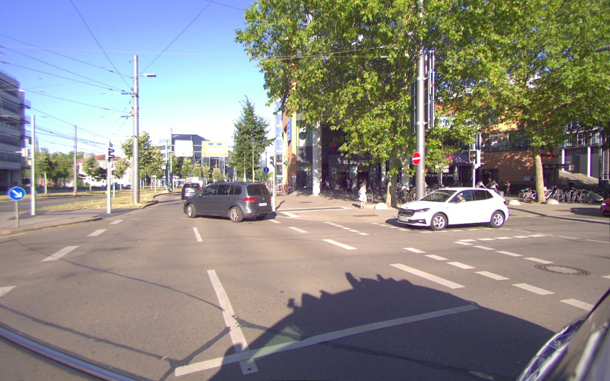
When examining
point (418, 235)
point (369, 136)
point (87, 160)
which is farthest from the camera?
point (87, 160)

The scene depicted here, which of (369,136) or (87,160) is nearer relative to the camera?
(369,136)

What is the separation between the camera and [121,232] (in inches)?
362

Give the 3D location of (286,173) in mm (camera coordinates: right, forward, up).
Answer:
(-2399, 53341, 2104)

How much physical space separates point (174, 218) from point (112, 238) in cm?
468

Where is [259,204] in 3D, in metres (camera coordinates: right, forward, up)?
(-1.70, 12.81, -0.70)

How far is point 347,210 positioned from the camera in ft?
57.5

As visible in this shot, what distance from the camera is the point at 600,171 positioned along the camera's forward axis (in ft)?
229

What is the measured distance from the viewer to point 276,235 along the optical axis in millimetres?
9036

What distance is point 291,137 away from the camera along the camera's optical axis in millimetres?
44565

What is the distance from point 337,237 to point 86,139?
33710 mm

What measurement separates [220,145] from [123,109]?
86.9ft

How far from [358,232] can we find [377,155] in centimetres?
1032

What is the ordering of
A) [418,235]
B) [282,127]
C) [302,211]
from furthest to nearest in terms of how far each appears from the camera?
[282,127]
[302,211]
[418,235]

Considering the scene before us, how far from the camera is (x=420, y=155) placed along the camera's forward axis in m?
15.1

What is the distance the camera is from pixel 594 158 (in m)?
70.8

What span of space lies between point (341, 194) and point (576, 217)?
65.4 feet

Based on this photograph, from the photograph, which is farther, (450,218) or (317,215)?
(317,215)

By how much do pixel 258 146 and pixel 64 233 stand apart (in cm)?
1726

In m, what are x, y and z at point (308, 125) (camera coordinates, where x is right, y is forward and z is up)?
(0.57, 25.09, 4.69)

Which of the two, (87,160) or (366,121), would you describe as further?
(87,160)

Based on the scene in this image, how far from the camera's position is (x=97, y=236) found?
841cm

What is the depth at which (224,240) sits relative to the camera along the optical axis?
8.12m
